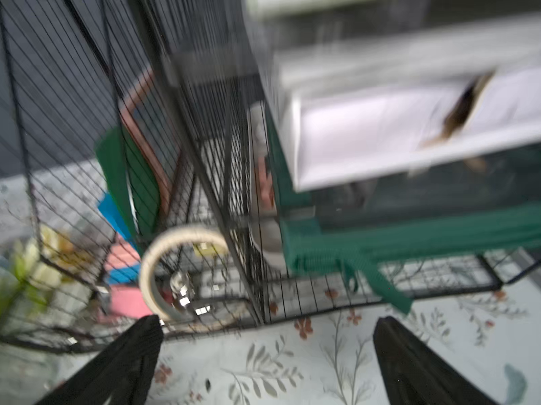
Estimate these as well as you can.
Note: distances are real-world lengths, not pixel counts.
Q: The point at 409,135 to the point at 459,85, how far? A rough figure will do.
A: My estimate is 0.02m.
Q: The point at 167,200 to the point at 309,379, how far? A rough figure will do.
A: My estimate is 0.22m.
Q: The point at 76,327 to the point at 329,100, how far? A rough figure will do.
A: My estimate is 0.28m.
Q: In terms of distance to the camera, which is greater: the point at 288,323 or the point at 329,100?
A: The point at 288,323 is farther.
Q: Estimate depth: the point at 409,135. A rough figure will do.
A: Looks like 0.09m.
